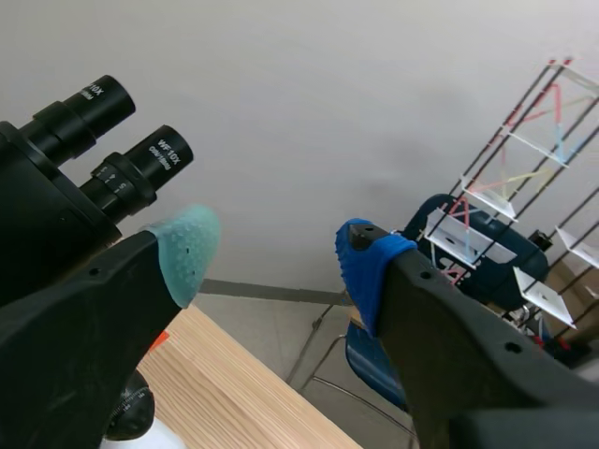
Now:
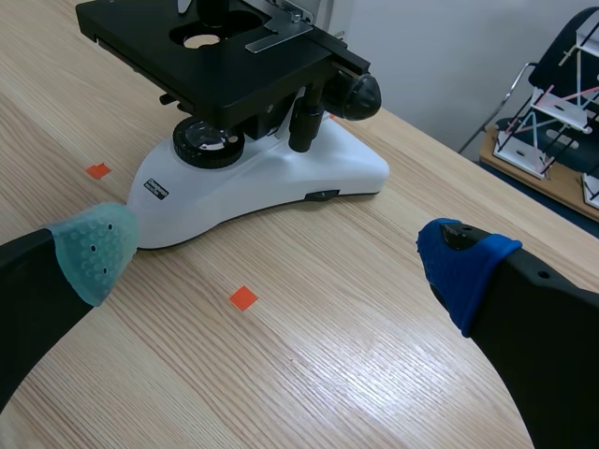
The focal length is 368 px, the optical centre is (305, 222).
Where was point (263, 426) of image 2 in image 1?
out of view
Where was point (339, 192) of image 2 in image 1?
out of view
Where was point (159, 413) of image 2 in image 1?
out of view
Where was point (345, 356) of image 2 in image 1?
out of view
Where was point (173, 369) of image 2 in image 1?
out of view
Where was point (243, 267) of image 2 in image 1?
out of view
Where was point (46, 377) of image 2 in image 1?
out of view
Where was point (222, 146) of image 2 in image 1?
out of view
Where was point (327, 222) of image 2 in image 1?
out of view
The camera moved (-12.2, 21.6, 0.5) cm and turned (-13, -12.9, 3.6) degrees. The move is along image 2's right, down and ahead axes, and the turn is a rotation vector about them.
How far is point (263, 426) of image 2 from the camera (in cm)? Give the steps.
Same point in image 1: out of view, so can't triangulate
Estimated depth ≈ 28.1 cm
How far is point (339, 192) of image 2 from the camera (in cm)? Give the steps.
Same point in image 1: out of view, so can't triangulate
Estimated depth ≈ 42.6 cm
